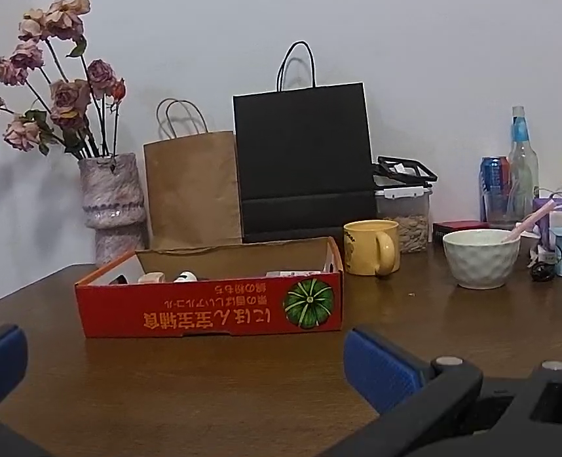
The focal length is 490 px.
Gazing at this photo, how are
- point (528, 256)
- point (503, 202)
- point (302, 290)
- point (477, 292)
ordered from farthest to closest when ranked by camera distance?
point (503, 202)
point (528, 256)
point (477, 292)
point (302, 290)

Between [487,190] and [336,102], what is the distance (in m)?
0.368

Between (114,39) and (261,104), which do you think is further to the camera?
(114,39)

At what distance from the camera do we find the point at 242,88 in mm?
1011

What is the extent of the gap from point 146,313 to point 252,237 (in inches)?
15.49

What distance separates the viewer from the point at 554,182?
977 mm

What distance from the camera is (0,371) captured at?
3.87 inches

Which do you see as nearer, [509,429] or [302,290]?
[509,429]

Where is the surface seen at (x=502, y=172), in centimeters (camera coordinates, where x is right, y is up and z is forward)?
(46.4, 10.9, 93.5)

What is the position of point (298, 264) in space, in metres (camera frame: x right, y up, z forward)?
(0.029, -0.058, 0.791)

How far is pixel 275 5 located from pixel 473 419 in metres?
1.025

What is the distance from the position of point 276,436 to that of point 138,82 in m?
0.889

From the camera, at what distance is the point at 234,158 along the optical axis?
0.971 metres

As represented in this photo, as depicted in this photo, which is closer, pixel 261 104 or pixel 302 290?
pixel 302 290

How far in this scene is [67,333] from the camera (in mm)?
604

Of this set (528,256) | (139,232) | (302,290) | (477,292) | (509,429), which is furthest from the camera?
(139,232)

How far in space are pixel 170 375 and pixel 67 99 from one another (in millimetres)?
605

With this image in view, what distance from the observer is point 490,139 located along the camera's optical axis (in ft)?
3.212

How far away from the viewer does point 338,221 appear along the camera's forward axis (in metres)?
0.919

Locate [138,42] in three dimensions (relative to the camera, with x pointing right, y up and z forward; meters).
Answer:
(-0.310, 0.421, 1.012)

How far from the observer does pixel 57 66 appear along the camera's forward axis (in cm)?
102.7

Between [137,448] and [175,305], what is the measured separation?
24.7 cm

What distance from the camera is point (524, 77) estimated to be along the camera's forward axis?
94.4 cm
